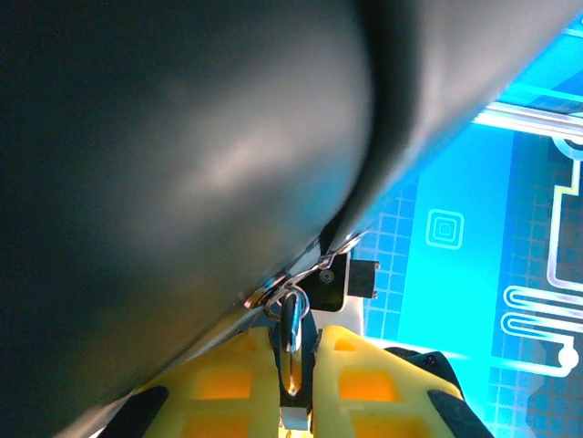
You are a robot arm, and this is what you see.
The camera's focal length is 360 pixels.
the spot at x=562, y=316 z-depth (metres): 0.699
the spot at x=552, y=161 depth estimate (metres): 0.742
farther one between the spot at x=396, y=216 and the spot at x=296, y=371: spot at x=396, y=216
distant one of the spot at x=532, y=357, the spot at x=344, y=283: spot at x=532, y=357
